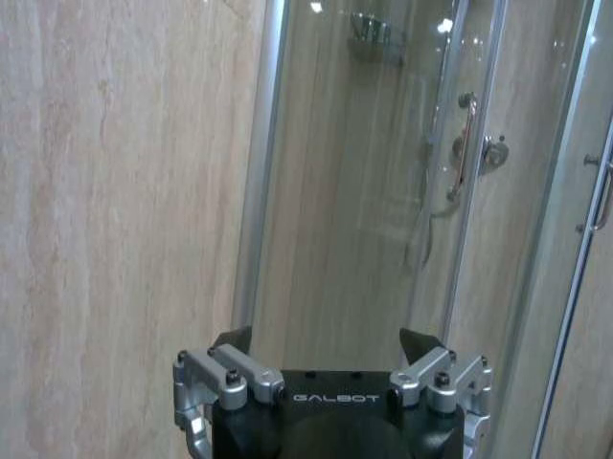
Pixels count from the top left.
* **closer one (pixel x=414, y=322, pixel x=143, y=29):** pixel x=143, y=29
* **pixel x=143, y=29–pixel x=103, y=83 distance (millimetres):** 81
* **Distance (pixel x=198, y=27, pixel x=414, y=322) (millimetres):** 574
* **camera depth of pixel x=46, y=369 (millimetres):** 375
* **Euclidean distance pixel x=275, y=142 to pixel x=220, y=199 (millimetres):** 168
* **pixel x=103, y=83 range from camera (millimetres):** 380
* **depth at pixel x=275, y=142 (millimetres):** 712
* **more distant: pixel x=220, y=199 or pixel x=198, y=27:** pixel x=220, y=199
